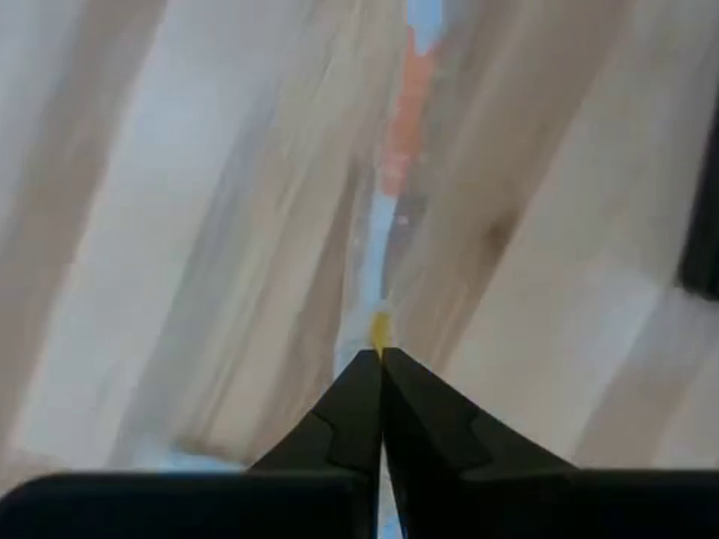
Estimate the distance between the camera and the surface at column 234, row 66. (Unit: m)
0.195 meters
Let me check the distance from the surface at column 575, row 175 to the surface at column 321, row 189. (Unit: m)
0.119 meters
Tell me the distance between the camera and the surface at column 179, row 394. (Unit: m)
0.221 meters
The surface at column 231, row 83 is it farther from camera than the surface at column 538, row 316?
No
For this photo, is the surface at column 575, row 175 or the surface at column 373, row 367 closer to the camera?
The surface at column 373, row 367
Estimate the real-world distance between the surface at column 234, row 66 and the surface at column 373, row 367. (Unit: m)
0.153 meters
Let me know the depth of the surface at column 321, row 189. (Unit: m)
0.212 meters
